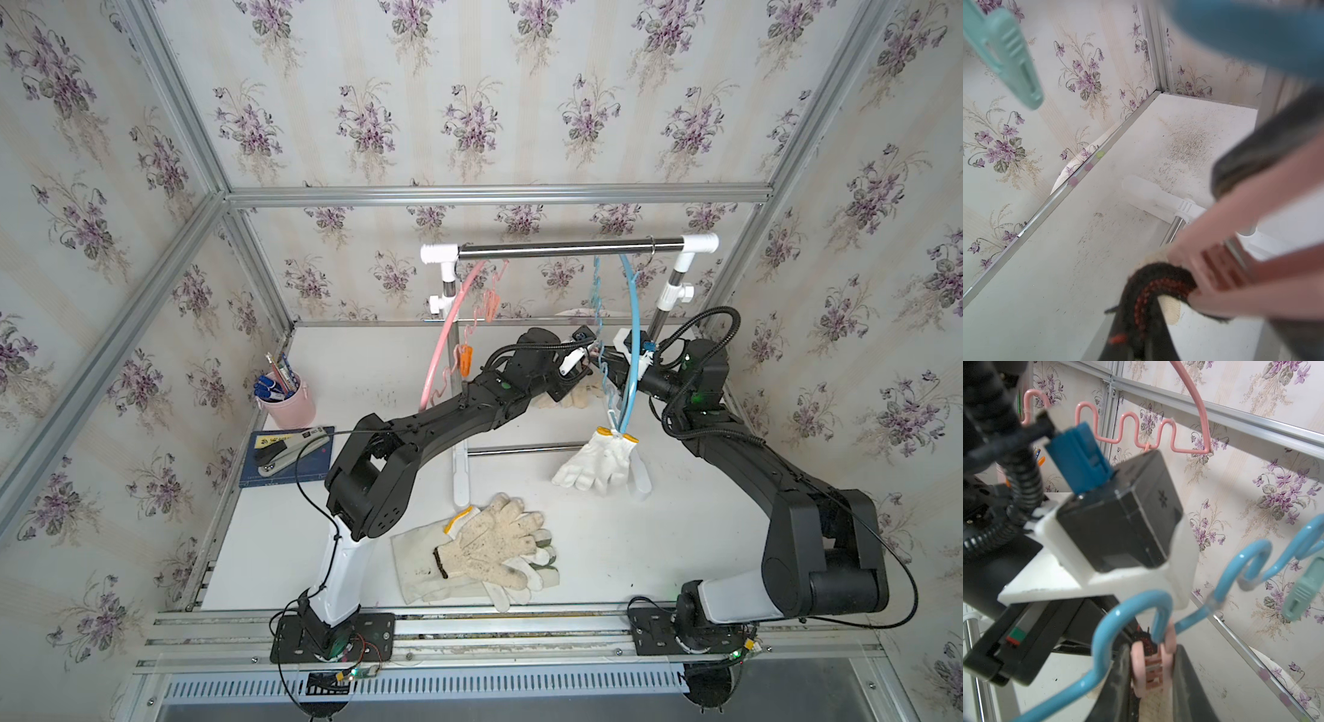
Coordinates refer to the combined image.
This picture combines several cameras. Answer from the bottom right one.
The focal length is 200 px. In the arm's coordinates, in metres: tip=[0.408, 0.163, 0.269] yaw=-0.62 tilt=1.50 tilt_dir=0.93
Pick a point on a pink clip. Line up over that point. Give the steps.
Pink clip: at (1151, 664)
Going straight down, the gripper lands at: (1150, 655)
Error right in the picture ≈ -0.002 m
Error up in the picture ≈ -0.009 m
Picture right, in the arm's axes = (cos(yaw), sin(yaw)) = (cos(-0.62), sin(-0.62)) = (0.814, -0.581)
Picture up, in the arm's axes = (-sin(yaw), cos(yaw)) = (0.581, 0.814)
Move = error right × picture right + error up × picture up = -0.002 × (0.814, -0.581) + (-0.009) × (0.581, 0.814) = (-0.007, -0.006) m
New position = tip + move = (0.408, 0.163) + (-0.007, -0.006) = (0.401, 0.157) m
Length of the move = √((-0.007)² + (-0.006)²) = 0.009 m
Lined up to begin with (within 0.02 m)? 0.009 < 0.02, so yes
